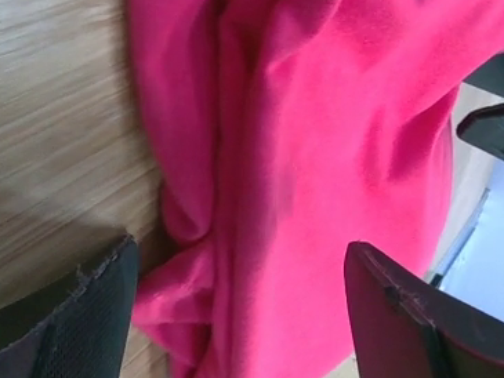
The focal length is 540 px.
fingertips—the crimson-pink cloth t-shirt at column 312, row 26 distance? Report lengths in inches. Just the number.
2.5

